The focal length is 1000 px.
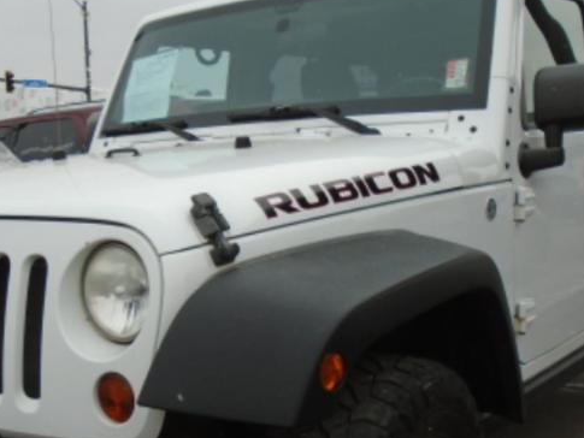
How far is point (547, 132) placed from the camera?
311 cm

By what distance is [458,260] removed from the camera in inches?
92.3

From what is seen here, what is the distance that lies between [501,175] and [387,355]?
3.26 feet

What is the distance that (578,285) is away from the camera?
3.64 meters

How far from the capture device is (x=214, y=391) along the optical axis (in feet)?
5.73

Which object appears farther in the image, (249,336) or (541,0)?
(541,0)

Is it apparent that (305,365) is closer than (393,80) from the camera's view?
Yes

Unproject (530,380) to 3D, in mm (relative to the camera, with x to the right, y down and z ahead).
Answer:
(755, 516, 3183)

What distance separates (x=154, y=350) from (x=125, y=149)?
1.49 m

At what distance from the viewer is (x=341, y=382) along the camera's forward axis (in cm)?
183

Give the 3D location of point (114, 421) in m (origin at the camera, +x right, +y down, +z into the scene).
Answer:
(-0.35, 0.40, 1.92)

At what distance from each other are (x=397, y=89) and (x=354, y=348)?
1488mm

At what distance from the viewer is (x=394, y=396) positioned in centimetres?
205

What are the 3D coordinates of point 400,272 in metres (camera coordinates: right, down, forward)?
(0.23, 0.11, 2.11)

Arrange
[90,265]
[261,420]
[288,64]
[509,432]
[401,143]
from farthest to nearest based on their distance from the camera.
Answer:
[509,432] → [288,64] → [401,143] → [90,265] → [261,420]

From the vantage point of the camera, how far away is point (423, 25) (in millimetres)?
3270

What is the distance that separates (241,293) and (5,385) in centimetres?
55

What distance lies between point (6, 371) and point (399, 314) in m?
0.82

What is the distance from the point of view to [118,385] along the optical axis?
1914mm

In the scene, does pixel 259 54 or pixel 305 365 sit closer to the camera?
pixel 305 365

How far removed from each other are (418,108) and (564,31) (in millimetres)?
877

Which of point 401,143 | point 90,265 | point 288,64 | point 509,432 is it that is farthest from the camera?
point 509,432

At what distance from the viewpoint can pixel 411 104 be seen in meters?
3.13
